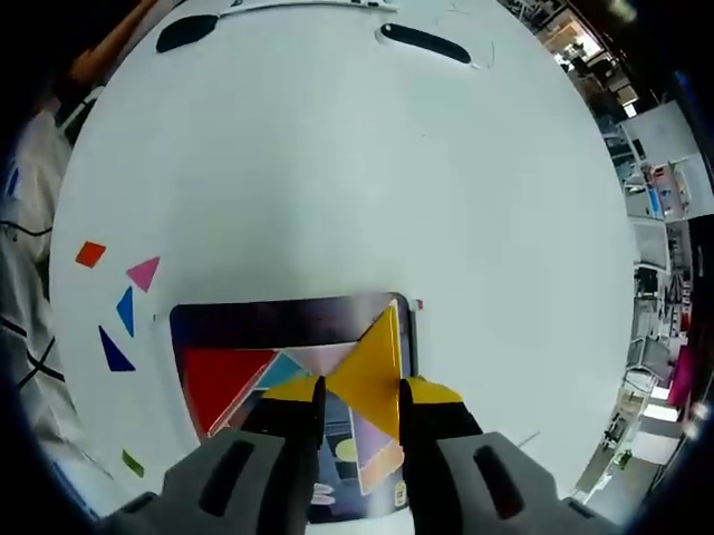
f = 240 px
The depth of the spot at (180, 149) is 0.128 m.
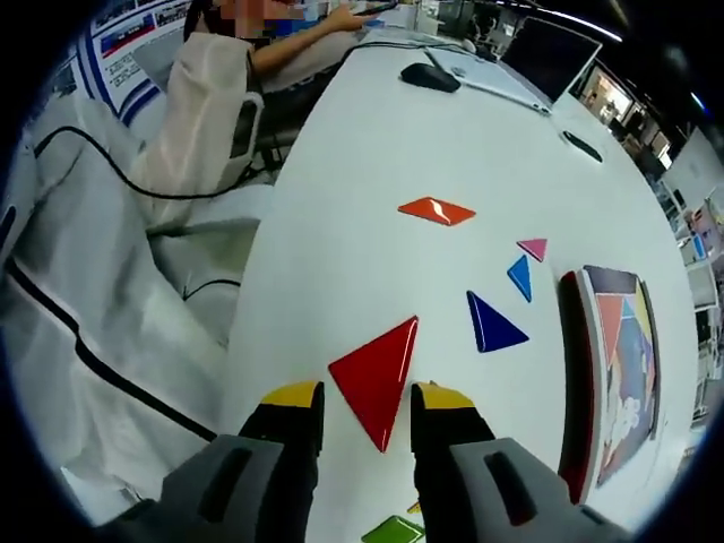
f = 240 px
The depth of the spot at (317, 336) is 0.136 m.
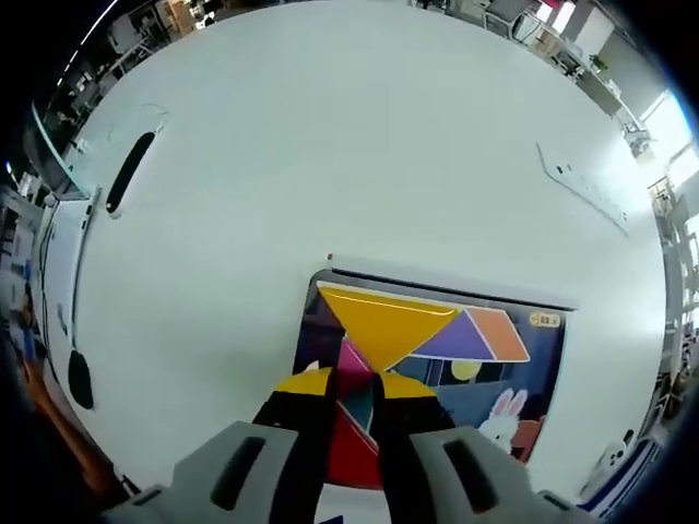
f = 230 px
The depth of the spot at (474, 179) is 0.197 m.
